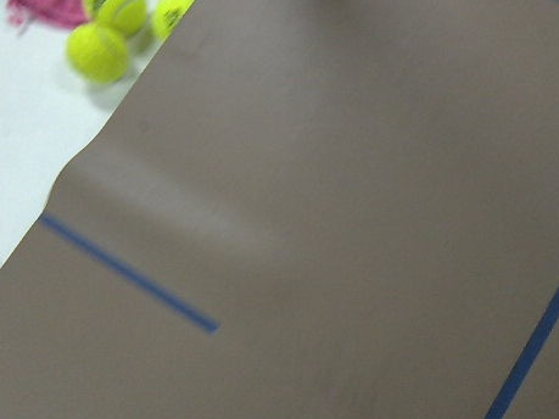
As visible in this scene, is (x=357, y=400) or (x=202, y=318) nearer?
(x=357, y=400)

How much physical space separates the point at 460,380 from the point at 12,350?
1.173 ft

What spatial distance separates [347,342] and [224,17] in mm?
319

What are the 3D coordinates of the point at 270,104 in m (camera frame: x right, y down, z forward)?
(-0.007, -0.091, 0.499)

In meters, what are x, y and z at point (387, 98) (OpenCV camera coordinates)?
(0.091, -0.094, 0.477)

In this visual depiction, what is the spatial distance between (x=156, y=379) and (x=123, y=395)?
2.9 centimetres

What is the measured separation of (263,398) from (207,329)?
0.230ft

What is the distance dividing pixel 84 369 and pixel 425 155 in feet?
1.057

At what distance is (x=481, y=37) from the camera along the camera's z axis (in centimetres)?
47.6

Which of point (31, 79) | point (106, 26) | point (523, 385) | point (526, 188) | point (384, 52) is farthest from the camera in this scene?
point (31, 79)

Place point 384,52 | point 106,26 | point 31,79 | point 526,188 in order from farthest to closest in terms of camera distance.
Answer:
1. point 31,79
2. point 106,26
3. point 384,52
4. point 526,188

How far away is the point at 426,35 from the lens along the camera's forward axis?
0.488 meters

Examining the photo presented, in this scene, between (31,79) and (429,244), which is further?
(31,79)

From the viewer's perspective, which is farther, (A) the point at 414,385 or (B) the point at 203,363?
(B) the point at 203,363

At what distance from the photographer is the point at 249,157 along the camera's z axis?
48.7cm

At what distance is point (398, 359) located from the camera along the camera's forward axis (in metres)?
0.407

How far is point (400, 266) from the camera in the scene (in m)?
0.429

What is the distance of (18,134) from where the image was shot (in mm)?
711

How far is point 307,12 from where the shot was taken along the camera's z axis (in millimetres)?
521

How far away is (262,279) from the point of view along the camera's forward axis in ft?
1.476

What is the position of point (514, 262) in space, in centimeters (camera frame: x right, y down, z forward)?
(17.6, 3.9, 41.1)

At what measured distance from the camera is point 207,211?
1.572 feet

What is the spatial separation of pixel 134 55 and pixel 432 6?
0.372 metres
